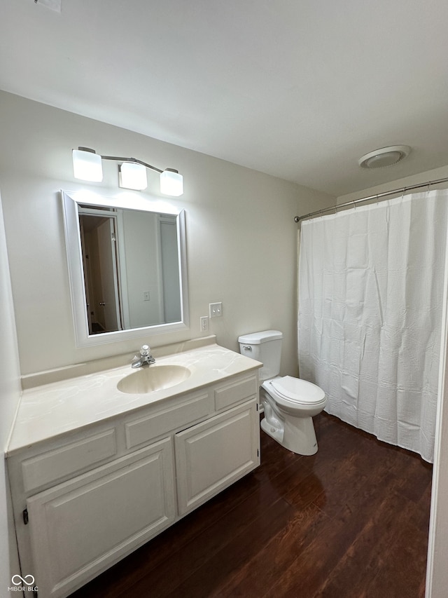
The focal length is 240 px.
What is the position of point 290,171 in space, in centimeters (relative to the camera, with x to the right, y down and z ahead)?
(59, -112, 214)

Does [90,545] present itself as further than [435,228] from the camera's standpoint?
No

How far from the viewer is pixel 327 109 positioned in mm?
1332

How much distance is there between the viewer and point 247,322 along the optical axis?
2154 mm

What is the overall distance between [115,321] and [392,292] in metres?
1.94

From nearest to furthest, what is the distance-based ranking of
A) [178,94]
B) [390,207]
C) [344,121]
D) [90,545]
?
[90,545], [178,94], [344,121], [390,207]

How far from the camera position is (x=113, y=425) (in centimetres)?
104

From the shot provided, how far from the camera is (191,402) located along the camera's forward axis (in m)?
1.26

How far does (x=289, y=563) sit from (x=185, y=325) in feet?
4.48

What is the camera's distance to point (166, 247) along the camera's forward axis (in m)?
1.68

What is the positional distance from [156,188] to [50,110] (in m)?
0.62

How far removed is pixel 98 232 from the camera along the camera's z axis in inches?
56.3

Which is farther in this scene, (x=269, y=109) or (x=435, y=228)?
(x=435, y=228)

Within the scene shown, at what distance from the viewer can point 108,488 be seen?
3.42 feet

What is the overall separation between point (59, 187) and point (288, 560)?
7.20 ft

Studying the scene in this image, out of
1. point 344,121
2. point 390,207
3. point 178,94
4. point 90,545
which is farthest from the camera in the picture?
point 390,207

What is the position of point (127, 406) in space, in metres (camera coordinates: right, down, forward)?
(-0.43, 0.48, 1.08)

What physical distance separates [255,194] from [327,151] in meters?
0.62

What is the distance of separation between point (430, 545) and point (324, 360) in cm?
172

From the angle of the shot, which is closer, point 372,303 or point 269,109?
point 269,109

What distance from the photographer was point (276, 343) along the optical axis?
7.11 feet

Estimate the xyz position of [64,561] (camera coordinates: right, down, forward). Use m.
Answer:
(-0.64, 1.05, 0.97)

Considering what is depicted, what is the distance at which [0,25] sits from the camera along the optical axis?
848 millimetres
